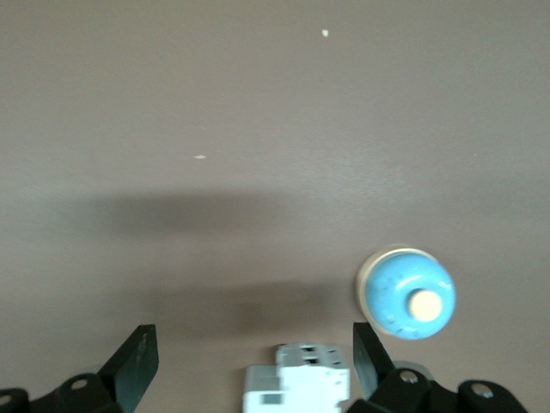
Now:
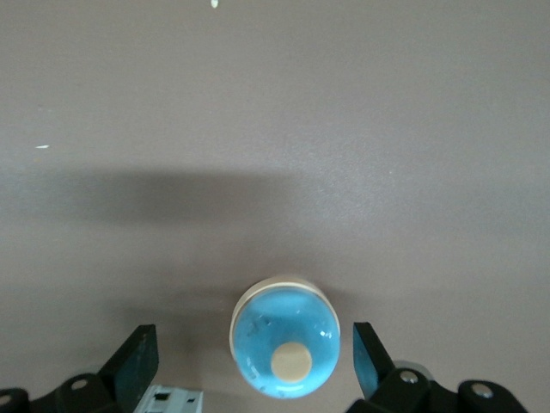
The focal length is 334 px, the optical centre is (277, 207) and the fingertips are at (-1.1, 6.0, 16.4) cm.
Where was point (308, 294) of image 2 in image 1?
[421, 255]
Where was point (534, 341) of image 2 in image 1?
out of view
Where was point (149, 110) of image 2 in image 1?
[280, 122]
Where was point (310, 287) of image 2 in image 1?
[419, 251]
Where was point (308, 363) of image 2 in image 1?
[438, 304]
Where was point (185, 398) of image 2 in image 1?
[326, 350]
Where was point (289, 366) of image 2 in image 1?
[424, 308]
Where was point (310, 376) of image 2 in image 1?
[439, 316]
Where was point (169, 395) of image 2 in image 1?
[314, 348]
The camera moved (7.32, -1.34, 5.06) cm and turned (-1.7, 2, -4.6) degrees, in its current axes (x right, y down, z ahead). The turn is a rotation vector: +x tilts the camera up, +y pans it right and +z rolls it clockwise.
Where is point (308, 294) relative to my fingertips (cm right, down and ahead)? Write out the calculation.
Same point in image 1: (421, 255)
Lens distortion: small
With the camera's turn undone = (421, 255) rotated by (1.7, -2, 4.6) degrees = (403, 255)
Parallax in x = 403 - 308 = 95 px
Pixels from centre = 403 - 277 = 126 px
Depth = (focal length · move right - pixels from centre · move ahead) / parallax = (334 · 7.32 - 126 · 5.06) / 95 = (2444.88 - 637.56) / 95 = 1807.32 / 95 = 19.0 cm
Right of the camera = (x - centre x) · depth / focal length = (308 - 277) · 19.0 / 334 = 1.8 cm
Down from the camera = (y - centre y) · depth / focal length = (294 - 207) · 19.0 / 334 = 4.9 cm
Offset = (right, down, depth) - fingertips = (1.8, 4.9, 19.0) - (-1.1, 6.0, 16.4) = (2.9, -1.1, 2.6) cm
Would the fingertips close on that exact spot? no
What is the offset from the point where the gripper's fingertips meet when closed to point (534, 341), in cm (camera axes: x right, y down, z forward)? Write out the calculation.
Same point in image 1: out of view, so can't triangulate
Depth by eye ≈ 21.2 cm
Right of the camera ≈ 16.5 cm
Down from the camera ≈ 8.6 cm
Offset = (right, down, depth) - fingertips = (16.5, 8.6, 21.2) - (-1.1, 6.0, 16.4) = (17.6, 2.6, 4.8) cm
Would the fingertips close on that exact spot? no
